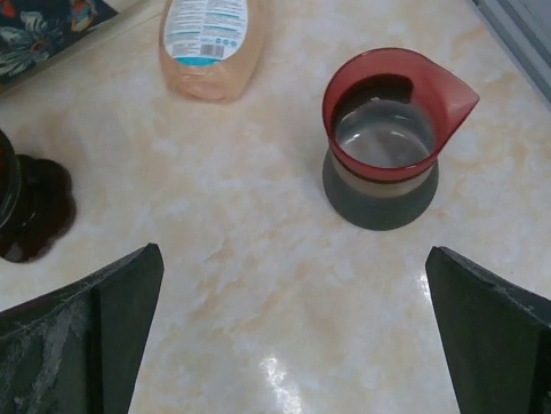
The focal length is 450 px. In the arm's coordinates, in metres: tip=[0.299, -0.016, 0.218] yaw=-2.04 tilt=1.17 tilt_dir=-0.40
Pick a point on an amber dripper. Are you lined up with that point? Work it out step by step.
Amber dripper: at (6, 202)
Spot straight below the gripper: (336, 298)
Gap right in the picture ~ -0.223 m
Gap up in the picture ~ 0.060 m
Picture right, in the arm's axes = (cos(yaw), sin(yaw)) = (cos(-2.04), sin(-2.04)) = (-0.452, -0.892)
Picture up, in the arm's axes = (-sin(yaw), cos(yaw)) = (0.892, -0.452)
Move = gap right * picture right + gap up * picture up = -0.223 * (-0.452, -0.892) + 0.060 * (0.892, -0.452) = (0.154, 0.172) m
Target = tip + move = (0.299, -0.016) + (0.154, 0.172) = (0.453, 0.156) m
Distance to move = sqrt(0.154**2 + 0.172**2) = 0.231 m
Lined up (within 0.02 m)? 0.231 >= 0.02, so no
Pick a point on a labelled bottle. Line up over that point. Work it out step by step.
Labelled bottle: at (215, 13)
Spot straight below the gripper: (336, 298)
Gap right in the picture ~ -0.089 m
Gap up in the picture ~ 0.220 m
Picture right, in the arm's axes = (cos(yaw), sin(yaw)) = (cos(-2.04), sin(-2.04)) = (-0.452, -0.892)
Picture up, in the arm's axes = (-sin(yaw), cos(yaw)) = (0.892, -0.452)
Move = gap right * picture right + gap up * picture up = -0.089 * (-0.452, -0.892) + 0.220 * (0.892, -0.452) = (0.236, -0.020) m
Target = tip + move = (0.299, -0.016) + (0.236, -0.020) = (0.535, -0.036) m
Distance to move = sqrt(0.236**2 + (-0.020)**2) = 0.237 m
Lined up before the move (within 0.02 m)? 0.237 >= 0.02, so no
